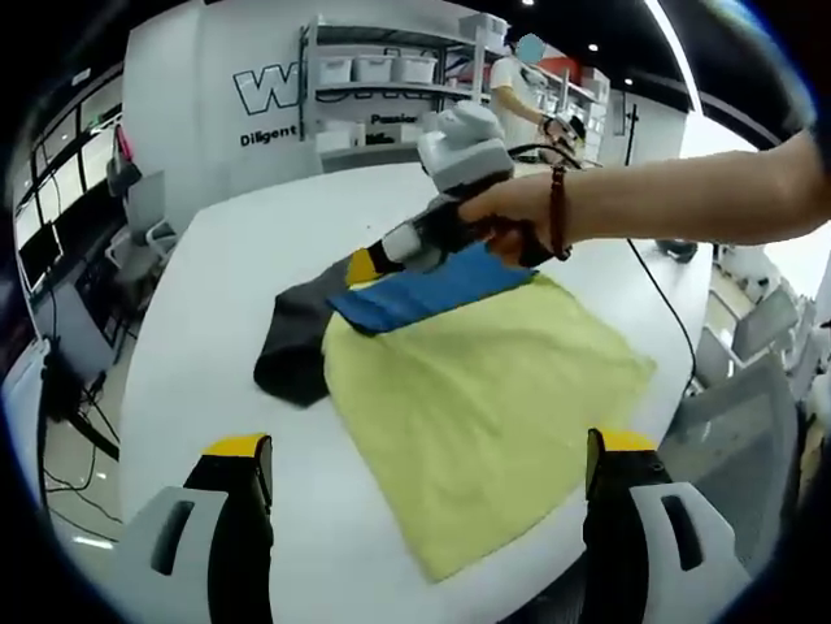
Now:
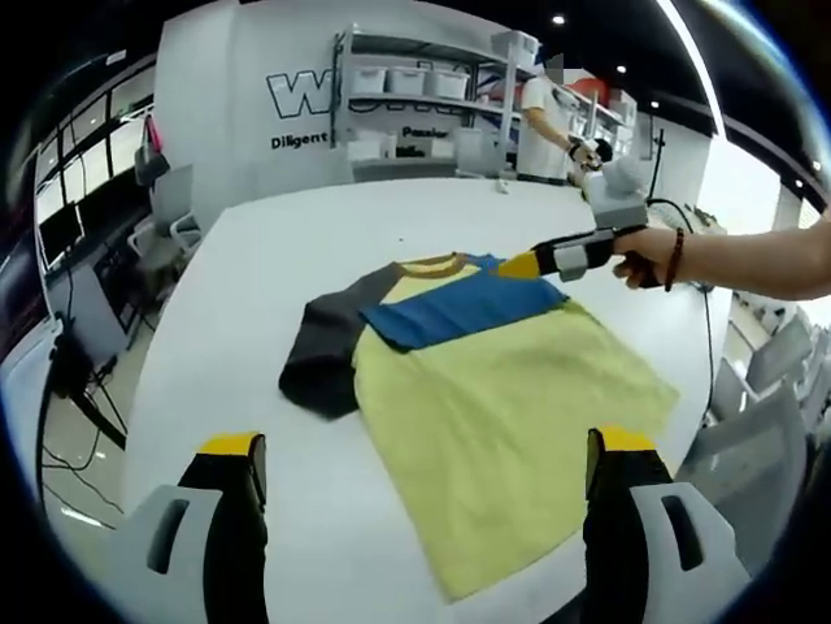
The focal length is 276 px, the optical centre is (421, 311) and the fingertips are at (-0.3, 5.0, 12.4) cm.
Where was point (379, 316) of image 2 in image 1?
[347, 302]
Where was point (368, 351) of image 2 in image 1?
[337, 338]
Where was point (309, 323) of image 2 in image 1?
[280, 314]
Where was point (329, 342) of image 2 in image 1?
[299, 332]
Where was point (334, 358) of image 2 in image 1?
[304, 347]
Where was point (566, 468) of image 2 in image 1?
[542, 446]
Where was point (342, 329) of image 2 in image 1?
[311, 318]
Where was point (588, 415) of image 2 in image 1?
[563, 390]
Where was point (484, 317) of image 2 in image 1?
[451, 296]
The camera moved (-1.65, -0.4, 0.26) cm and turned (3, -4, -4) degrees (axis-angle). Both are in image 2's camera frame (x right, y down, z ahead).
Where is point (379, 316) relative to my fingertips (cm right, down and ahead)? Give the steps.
In image 1: (347, 302)
Lens distortion: too large to triangulate
Depth by eye ≈ 33.7 cm
Right of the camera = (x - centre x) × depth / focal length = (379 - 421) × 33.7 / 276 = -5.1 cm
Down from the camera = (y - centre y) × depth / focal length = (316 - 311) × 33.7 / 276 = 0.6 cm
From the fingertips = (right, down, depth) - fingertips = (-5.1, 0.6, 33.7) - (-0.3, 5.0, 12.4) = (-4.8, -4.4, 21.3) cm
Between the fingers? no
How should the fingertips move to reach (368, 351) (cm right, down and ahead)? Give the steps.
In image 1: (337, 338)
Lens distortion: too large to triangulate
Depth by eye ≈ 28.7 cm
Right of the camera ≈ -5.7 cm
Down from the camera ≈ 4.3 cm
From the fingertips = (right, down, depth) - fingertips = (-5.7, 4.3, 28.7) - (-0.3, 5.0, 12.4) = (-5.4, -0.7, 16.3) cm
Between the fingers? no
